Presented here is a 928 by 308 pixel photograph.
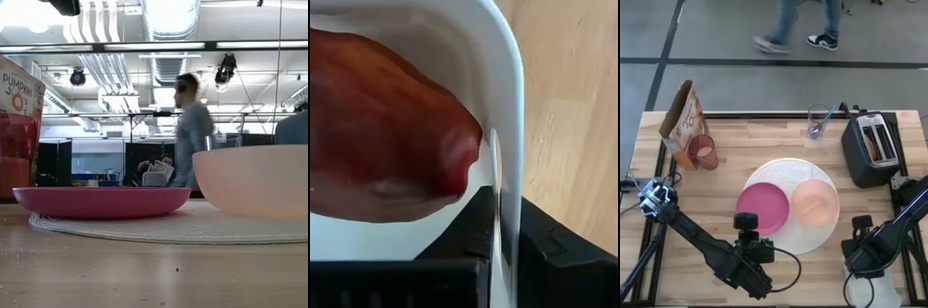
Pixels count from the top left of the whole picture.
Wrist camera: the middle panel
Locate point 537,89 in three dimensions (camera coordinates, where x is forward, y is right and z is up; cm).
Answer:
(14.2, 3.7, 3.2)

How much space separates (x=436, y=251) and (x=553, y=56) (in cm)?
11.3

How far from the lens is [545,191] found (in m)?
0.165

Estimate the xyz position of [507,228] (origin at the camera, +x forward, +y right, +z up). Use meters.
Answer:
(0.089, 0.014, -0.023)

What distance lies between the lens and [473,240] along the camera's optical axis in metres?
0.066

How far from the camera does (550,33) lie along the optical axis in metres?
0.133

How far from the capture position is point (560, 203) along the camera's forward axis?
6.60 inches

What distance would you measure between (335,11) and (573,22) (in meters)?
0.106

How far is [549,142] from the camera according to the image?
153 mm

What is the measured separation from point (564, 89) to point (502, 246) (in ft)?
0.287

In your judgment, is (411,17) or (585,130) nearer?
(411,17)

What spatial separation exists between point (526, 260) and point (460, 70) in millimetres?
95

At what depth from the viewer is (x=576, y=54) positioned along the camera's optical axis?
5.36 inches

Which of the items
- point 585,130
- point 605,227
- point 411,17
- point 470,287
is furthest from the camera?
point 605,227

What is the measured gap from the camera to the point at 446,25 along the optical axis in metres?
0.130

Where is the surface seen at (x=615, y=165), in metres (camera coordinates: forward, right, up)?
(0.158, 0.086, -0.006)

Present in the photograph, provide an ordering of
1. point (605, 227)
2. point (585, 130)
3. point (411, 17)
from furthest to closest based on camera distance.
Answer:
point (605, 227) > point (585, 130) > point (411, 17)

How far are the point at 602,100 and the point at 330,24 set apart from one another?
0.441 ft

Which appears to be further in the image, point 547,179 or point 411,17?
point 547,179

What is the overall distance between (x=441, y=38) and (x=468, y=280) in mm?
120

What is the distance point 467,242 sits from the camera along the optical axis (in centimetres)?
6.5

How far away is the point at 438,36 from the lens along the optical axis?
0.132 metres

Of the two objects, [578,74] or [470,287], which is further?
[578,74]
